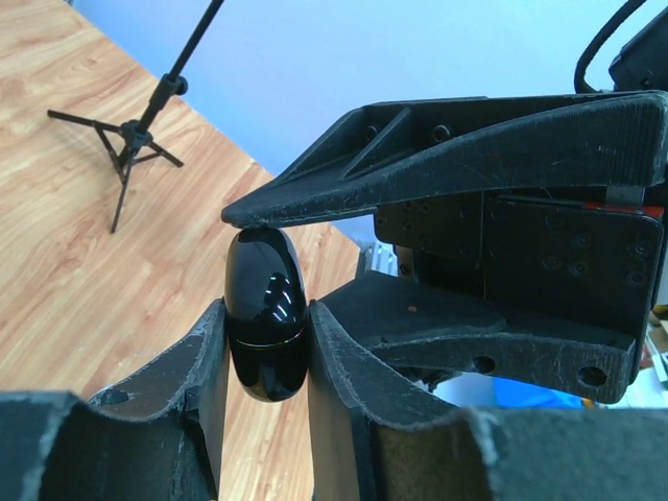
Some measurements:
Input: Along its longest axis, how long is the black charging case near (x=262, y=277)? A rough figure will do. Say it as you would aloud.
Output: fifty-one millimetres
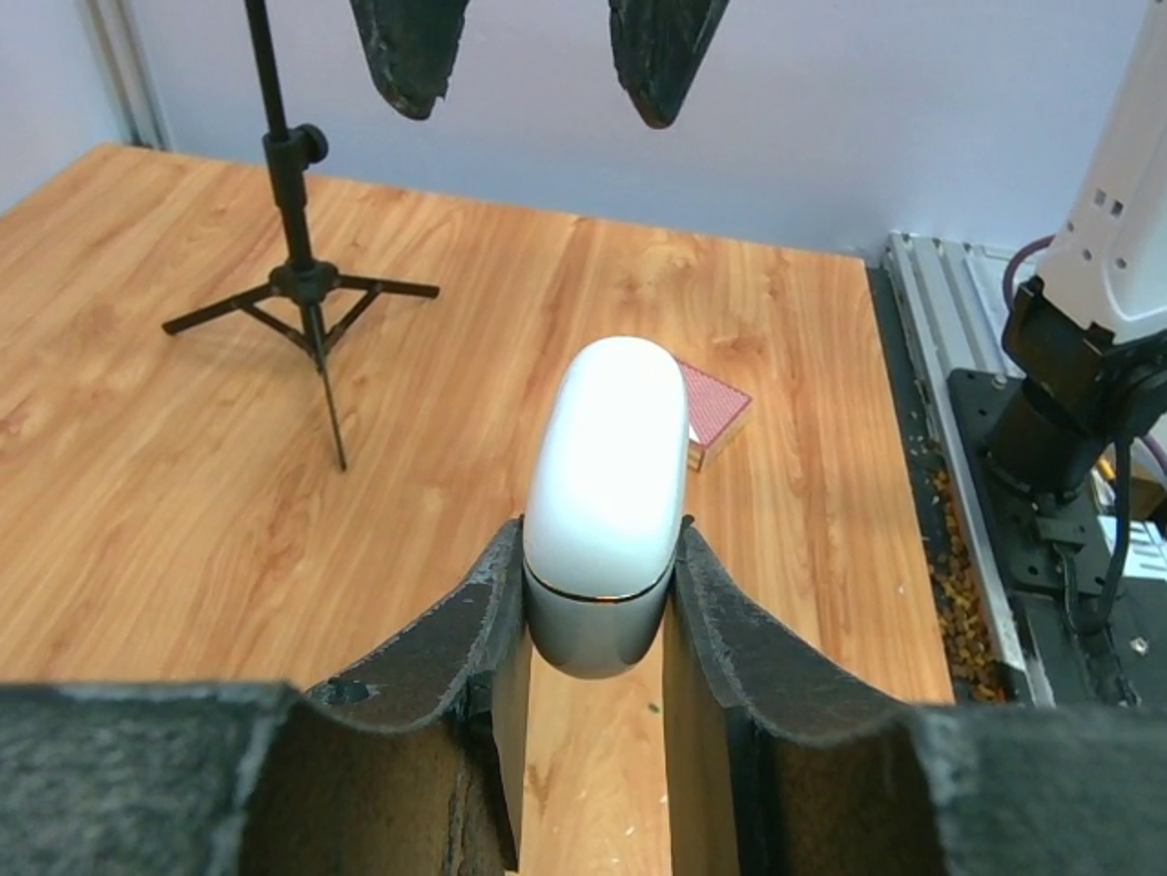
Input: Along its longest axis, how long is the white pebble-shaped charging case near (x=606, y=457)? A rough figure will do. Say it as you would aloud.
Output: fifty-four millimetres
